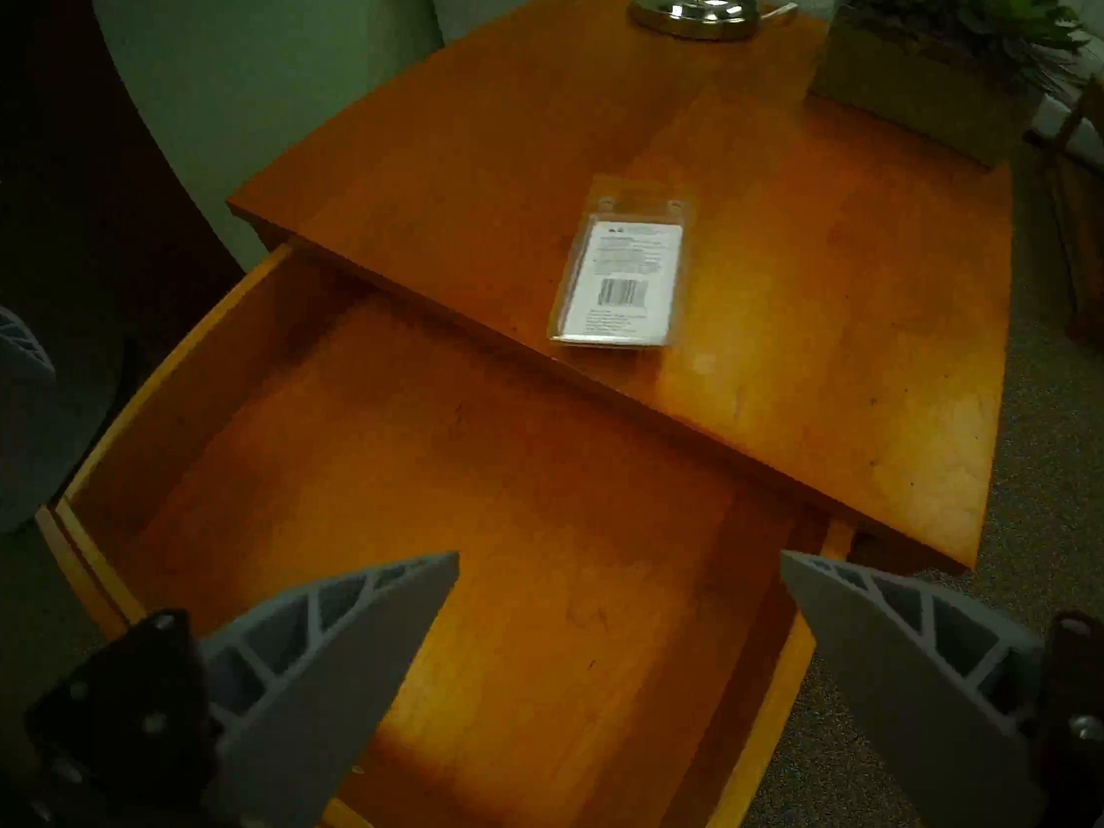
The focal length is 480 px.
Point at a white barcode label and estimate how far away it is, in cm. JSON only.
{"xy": [626, 277], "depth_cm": 27.5}
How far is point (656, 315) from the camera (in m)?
0.258
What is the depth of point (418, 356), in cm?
38.4
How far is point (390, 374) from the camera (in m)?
0.375
